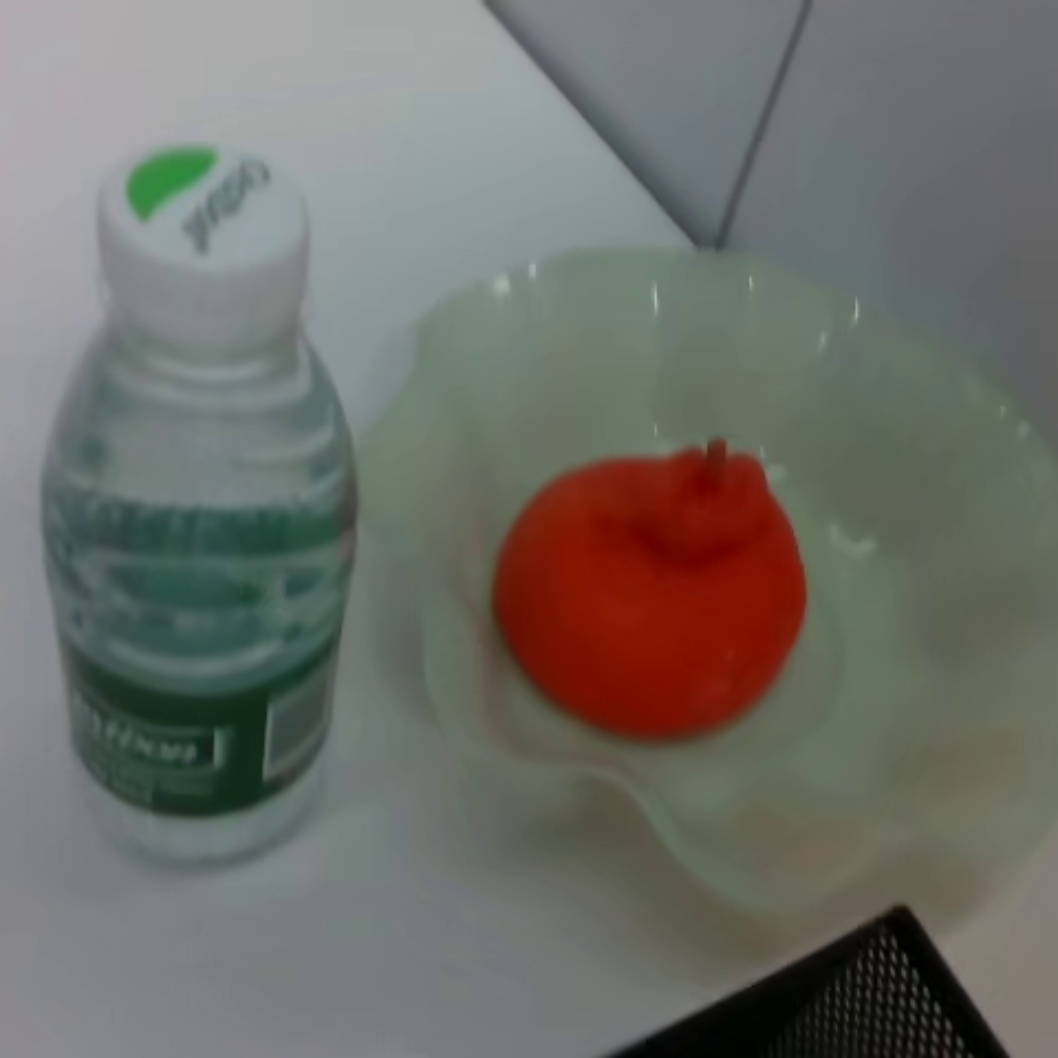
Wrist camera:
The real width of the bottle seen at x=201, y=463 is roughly 57 mm.
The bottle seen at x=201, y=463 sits 232 mm from the camera.
